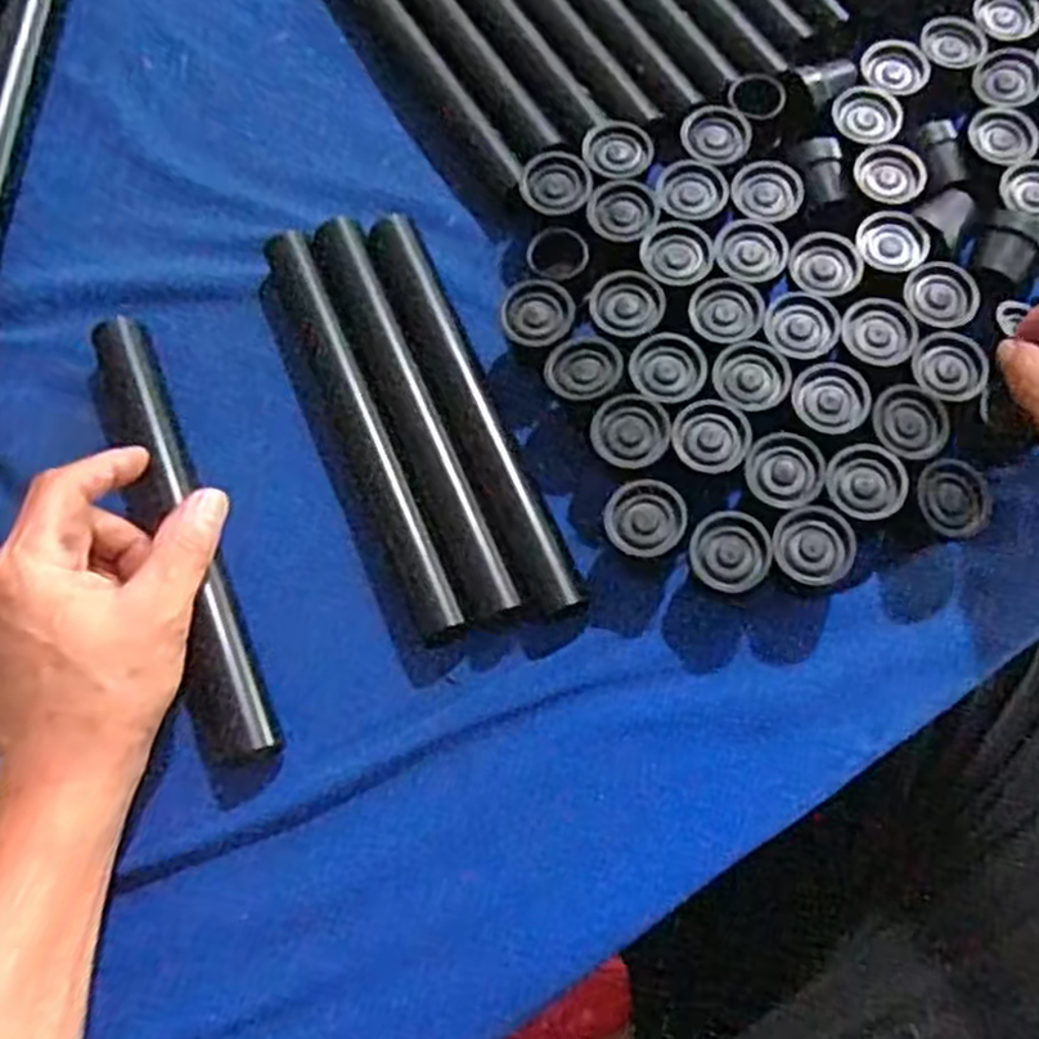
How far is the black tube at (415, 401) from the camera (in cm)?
43.3
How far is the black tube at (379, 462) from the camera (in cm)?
42.4
